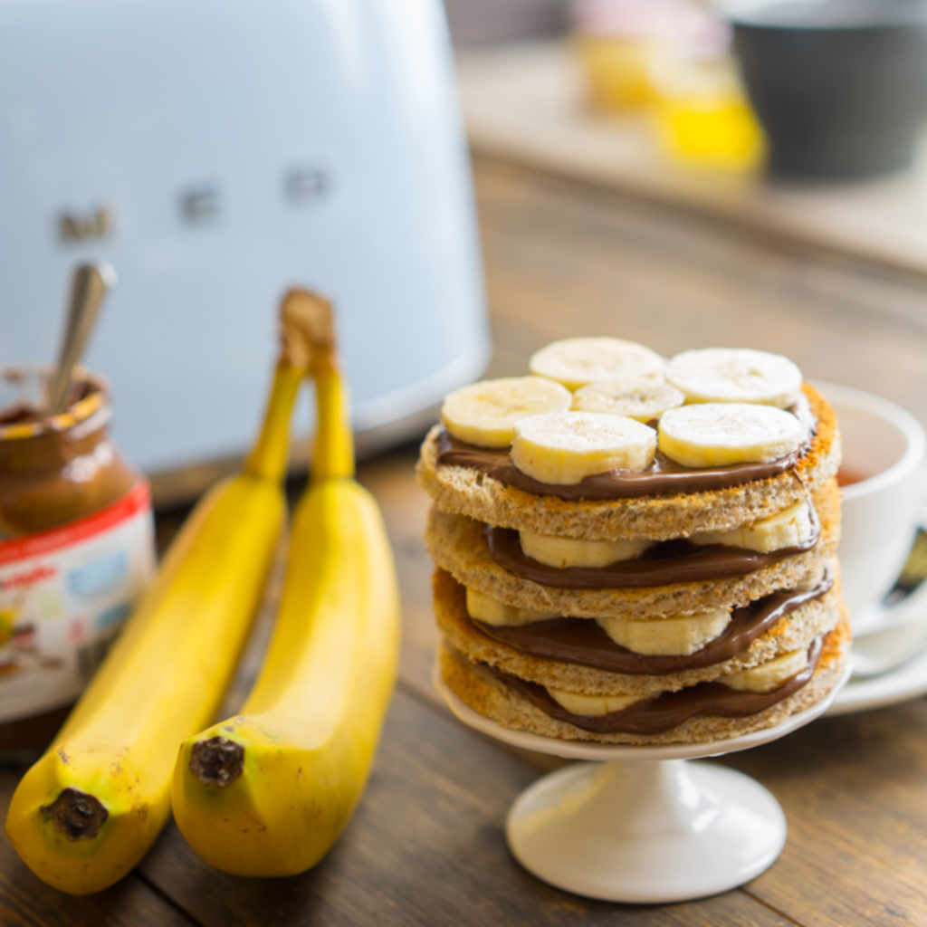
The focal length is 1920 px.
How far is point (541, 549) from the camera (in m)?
0.436
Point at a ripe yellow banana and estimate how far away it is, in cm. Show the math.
Position in the image: (308, 671)
Opposite edges: (262, 875), (326, 305)
Size in pixels = √((326 - 262)² + (875 - 305)²) = 574 px
Physical size ≈ 14.7 cm
Depth = focal length × physical size / size in pixels = 1920 × 14.7 / 574 = 49.2 cm
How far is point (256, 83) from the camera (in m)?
0.662
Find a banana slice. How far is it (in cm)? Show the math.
Position in the image: (578, 445)
Opposite edges: (511, 448), (654, 442)
Size in pixels = √((654 - 511)² + (448 - 442)²) = 143 px
Physical size ≈ 3.2 cm
Depth = focal length × physical size / size in pixels = 1920 × 3.2 / 143 = 43.0 cm
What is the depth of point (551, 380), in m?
0.477
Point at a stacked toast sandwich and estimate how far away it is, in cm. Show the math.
Position in the image: (637, 545)
Opposite edges: (429, 519), (837, 568)
Size in pixels = √((837 - 429)² + (568 - 519)²) = 411 px
Physical size ≈ 9.4 cm
Depth = focal length × physical size / size in pixels = 1920 × 9.4 / 411 = 43.9 cm
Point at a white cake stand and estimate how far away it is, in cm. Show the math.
Position in the image: (644, 813)
Opposite edges: (513, 806), (784, 824)
Size in pixels = √((784 - 513)² + (824 - 806)²) = 272 px
Physical size ≈ 6.9 cm
Depth = focal length × physical size / size in pixels = 1920 × 6.9 / 272 = 48.7 cm
